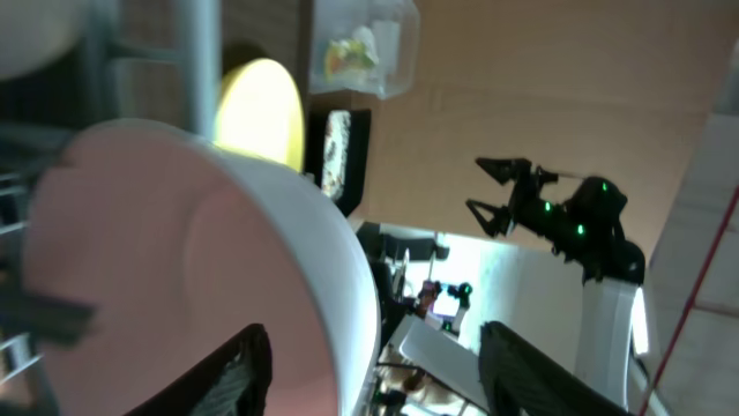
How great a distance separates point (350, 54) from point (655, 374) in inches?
156.60

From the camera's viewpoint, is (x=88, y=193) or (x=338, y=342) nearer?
(x=338, y=342)

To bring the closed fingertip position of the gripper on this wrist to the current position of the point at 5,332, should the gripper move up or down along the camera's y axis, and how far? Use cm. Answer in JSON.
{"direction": "down", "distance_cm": 2.1}

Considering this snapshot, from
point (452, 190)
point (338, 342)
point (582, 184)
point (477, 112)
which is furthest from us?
point (452, 190)

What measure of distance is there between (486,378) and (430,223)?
3.363 ft

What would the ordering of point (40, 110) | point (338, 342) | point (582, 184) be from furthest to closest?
point (582, 184), point (40, 110), point (338, 342)

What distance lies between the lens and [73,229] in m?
0.160

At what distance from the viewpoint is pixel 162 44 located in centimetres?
13.4

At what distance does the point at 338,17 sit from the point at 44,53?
48.3cm

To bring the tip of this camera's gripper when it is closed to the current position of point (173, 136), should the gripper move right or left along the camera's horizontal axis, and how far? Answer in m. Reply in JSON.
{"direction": "left", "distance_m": 0.075}

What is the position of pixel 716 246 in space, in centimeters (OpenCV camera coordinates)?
(263.9, 28.9, 284.3)

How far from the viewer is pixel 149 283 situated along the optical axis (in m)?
0.167

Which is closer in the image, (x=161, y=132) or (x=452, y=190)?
(x=161, y=132)

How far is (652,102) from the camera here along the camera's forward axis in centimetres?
89.1

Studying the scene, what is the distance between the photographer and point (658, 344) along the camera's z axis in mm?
3158

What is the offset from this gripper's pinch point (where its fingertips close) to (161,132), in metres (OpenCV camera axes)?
(-0.080, -0.063, 0.048)

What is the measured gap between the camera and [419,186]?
3.521ft

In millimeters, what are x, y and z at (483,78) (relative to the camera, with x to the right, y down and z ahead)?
(281, -331, 945)

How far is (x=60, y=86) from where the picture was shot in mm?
144

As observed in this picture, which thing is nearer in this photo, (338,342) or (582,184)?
(338,342)

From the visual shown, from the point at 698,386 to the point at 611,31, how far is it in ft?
12.012

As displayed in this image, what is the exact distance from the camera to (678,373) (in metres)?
3.117

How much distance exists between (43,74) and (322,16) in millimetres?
401

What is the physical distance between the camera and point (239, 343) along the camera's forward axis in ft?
0.252

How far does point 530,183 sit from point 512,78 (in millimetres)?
442

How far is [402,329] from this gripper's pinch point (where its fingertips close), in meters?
0.480

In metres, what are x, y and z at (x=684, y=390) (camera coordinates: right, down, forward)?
(2.646, 1.535, 3.149)
